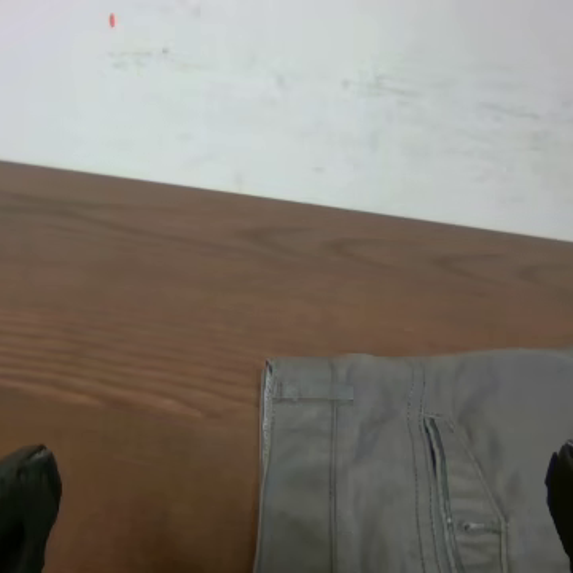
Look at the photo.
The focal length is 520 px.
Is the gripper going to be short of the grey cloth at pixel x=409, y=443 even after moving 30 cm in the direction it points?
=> no
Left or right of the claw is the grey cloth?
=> right
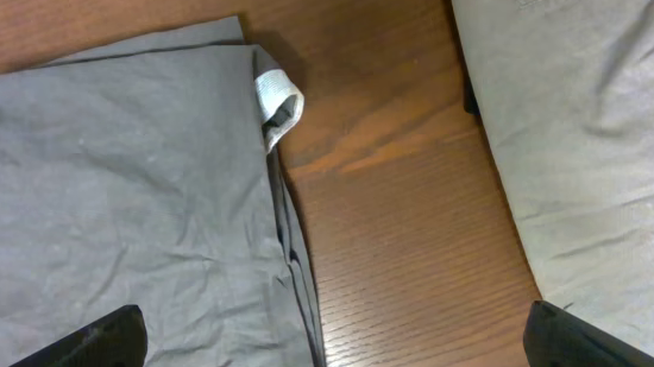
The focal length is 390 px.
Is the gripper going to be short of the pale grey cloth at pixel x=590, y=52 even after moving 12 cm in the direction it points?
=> yes
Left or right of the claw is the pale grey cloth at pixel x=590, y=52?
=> right
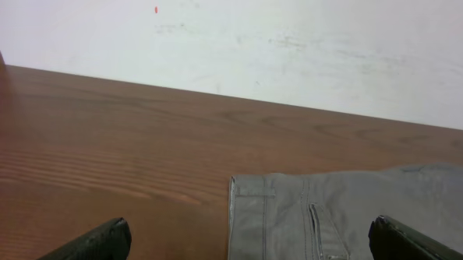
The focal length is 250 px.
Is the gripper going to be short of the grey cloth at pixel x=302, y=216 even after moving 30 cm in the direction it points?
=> no
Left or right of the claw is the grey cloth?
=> right
